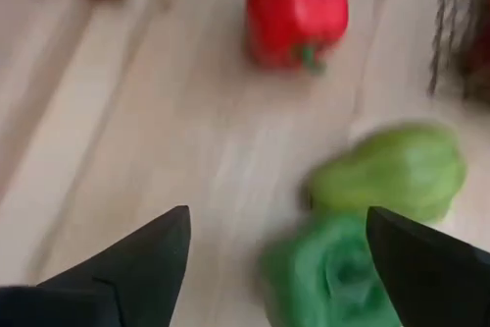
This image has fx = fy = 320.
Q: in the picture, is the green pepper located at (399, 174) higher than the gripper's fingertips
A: yes
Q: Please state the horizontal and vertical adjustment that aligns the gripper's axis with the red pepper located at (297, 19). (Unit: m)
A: right by 0.02 m / up by 0.07 m
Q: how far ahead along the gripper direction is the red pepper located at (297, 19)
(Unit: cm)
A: 13 cm
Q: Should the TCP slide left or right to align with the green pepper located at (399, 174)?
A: right
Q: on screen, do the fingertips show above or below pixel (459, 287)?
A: above
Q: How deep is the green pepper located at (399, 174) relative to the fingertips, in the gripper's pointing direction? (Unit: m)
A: 0.09 m
